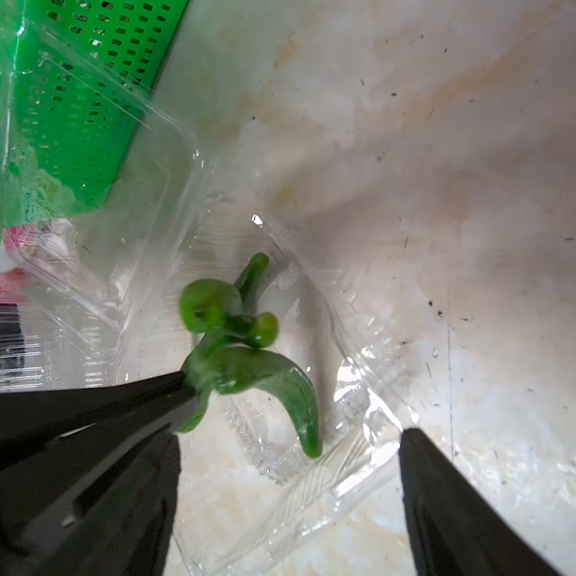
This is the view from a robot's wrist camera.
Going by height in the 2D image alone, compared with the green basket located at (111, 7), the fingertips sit lower.
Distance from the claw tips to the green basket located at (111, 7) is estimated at 24.2 centimeters.
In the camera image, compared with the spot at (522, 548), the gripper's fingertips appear higher.
